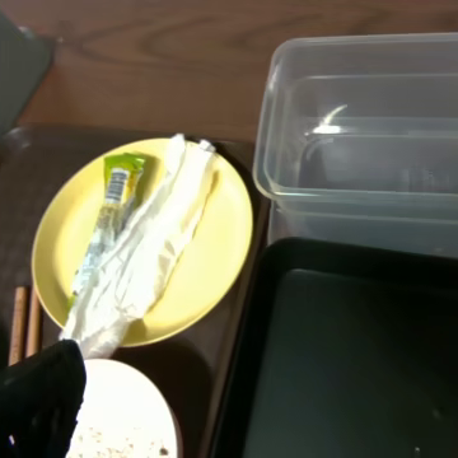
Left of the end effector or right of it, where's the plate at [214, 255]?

Left.

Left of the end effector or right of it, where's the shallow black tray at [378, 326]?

Right.

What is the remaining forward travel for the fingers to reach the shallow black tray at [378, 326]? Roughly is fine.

17 cm.

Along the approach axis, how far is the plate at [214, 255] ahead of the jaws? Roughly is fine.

23 cm.

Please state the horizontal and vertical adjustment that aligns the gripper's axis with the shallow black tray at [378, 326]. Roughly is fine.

7 cm to the right / 12 cm down.

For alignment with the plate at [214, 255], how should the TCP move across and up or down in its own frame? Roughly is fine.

6 cm to the left / 9 cm down.

